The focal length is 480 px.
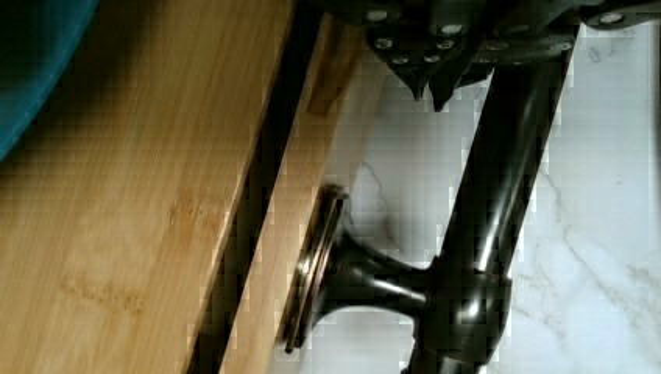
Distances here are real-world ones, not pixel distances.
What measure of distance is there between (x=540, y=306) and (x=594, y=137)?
84 mm

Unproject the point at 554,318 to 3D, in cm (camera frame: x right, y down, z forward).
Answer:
(10.2, 6.5, 22.8)

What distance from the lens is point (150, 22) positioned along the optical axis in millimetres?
118

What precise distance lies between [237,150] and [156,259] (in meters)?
0.033

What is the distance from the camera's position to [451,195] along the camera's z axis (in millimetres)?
231

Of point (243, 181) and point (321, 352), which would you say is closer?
point (243, 181)

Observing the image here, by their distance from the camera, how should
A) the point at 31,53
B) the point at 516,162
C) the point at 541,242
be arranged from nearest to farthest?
the point at 31,53, the point at 516,162, the point at 541,242

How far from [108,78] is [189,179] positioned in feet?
0.106

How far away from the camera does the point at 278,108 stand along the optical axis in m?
0.123

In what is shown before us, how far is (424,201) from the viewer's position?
0.231 meters

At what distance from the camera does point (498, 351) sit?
23.0 centimetres

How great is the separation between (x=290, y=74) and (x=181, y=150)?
33 mm

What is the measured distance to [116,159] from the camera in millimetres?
117

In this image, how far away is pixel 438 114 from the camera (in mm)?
232

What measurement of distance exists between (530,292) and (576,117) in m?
0.086

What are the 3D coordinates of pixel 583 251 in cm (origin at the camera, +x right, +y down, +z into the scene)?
(11.6, 3.3, 22.8)

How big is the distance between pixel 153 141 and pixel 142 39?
2.5 centimetres

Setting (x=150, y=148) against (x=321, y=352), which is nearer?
(x=150, y=148)

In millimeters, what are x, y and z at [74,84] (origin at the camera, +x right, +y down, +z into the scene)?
(-65, -24, 119)

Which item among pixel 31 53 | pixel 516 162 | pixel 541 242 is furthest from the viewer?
pixel 541 242

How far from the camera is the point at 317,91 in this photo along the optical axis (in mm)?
122

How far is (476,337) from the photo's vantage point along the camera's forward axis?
0.128m

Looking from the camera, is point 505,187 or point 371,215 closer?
point 505,187
